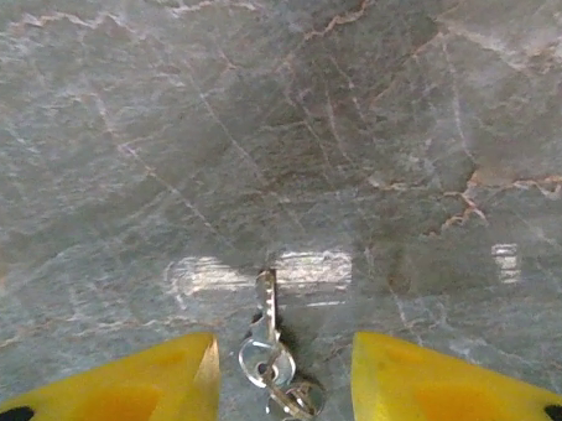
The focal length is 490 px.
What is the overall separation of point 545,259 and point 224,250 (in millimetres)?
65

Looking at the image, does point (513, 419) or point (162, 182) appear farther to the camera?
point (162, 182)

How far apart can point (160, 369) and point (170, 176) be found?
0.039 meters

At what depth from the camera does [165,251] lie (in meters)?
0.108

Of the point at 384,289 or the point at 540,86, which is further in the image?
the point at 384,289

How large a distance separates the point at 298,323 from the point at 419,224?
0.036 meters

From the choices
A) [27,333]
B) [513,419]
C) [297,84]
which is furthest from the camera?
[27,333]

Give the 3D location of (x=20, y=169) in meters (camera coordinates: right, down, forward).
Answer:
(-0.056, -0.009, 0.103)

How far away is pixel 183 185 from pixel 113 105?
2.1 centimetres

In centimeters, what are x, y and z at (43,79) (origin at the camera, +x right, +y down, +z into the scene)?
(-4.7, -2.6, 9.3)

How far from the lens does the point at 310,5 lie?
8.0 cm

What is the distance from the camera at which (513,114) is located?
0.277 feet

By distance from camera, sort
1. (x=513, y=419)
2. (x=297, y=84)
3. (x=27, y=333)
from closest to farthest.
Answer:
(x=513, y=419) < (x=297, y=84) < (x=27, y=333)

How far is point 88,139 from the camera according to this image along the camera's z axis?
0.321ft

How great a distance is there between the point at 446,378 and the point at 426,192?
0.114 ft

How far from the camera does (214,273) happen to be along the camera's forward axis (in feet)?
0.356

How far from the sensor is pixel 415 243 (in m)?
0.099

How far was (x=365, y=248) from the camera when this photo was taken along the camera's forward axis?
101mm

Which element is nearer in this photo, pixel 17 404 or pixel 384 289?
pixel 17 404

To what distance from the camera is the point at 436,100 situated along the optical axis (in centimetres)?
8.5

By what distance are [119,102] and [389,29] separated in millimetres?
53

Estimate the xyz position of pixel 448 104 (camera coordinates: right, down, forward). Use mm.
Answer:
(30, -19, 85)

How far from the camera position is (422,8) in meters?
0.078
